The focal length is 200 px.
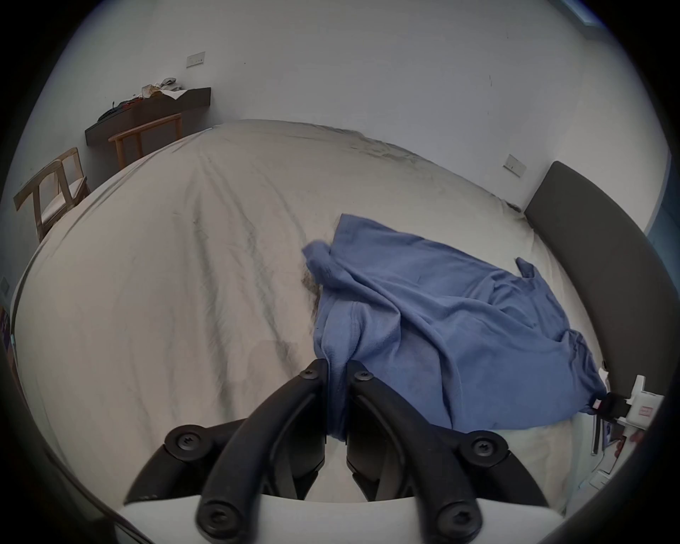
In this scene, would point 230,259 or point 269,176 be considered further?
point 269,176

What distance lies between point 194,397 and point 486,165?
1.49 m

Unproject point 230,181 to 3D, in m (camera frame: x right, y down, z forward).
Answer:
(-0.236, -0.196, 0.361)

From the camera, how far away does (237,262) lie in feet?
0.76

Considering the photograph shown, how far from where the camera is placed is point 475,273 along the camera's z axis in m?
0.30

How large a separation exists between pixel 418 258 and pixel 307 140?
0.68 meters

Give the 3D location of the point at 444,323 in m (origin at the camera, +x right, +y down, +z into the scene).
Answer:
(0.123, 0.060, 0.213)

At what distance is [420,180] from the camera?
634 millimetres

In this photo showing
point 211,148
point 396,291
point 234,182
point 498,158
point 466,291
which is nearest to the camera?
point 396,291

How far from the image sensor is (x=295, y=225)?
301 millimetres

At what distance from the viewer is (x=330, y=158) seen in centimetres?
57.3

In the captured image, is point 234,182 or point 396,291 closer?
point 396,291

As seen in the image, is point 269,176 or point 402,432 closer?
point 402,432

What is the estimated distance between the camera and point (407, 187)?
0.55 meters

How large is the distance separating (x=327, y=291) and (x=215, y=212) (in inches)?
9.55

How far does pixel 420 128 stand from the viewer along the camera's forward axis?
0.87 meters

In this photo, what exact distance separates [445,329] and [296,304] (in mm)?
169

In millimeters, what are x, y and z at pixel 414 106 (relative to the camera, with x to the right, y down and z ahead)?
(399, -893, 787)

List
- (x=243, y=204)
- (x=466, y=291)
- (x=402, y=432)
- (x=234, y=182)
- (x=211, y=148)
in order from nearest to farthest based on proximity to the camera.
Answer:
(x=402, y=432) → (x=466, y=291) → (x=243, y=204) → (x=234, y=182) → (x=211, y=148)

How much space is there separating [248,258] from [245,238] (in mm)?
40

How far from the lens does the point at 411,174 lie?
657mm

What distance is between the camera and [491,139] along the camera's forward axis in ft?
2.58

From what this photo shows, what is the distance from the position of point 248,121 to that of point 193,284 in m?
1.18
